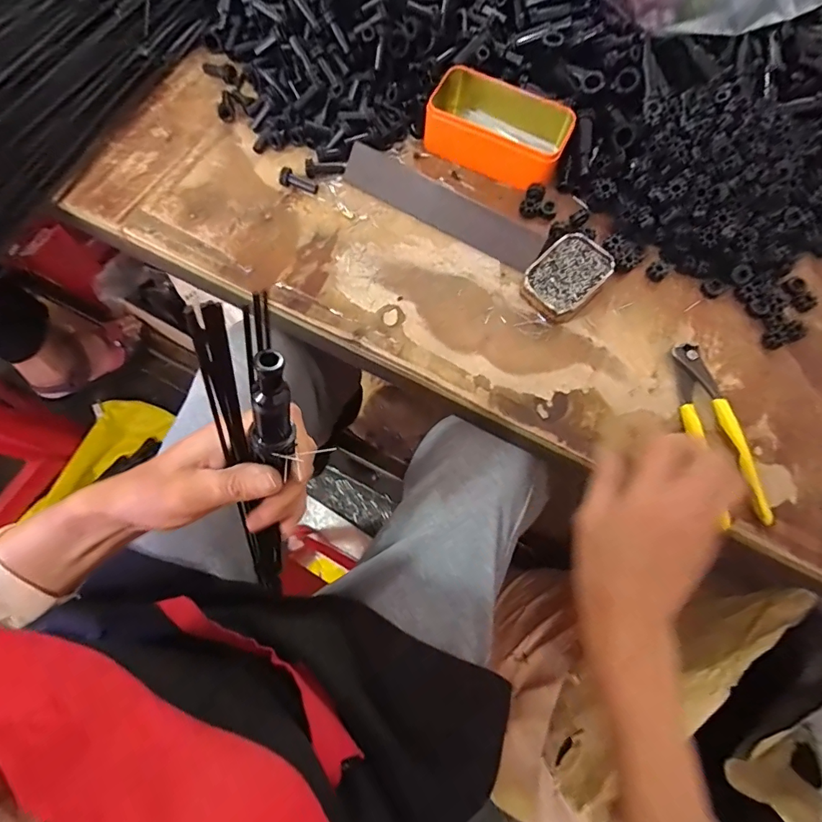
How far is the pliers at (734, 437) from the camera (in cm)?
40.5
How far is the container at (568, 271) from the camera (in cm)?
44.5
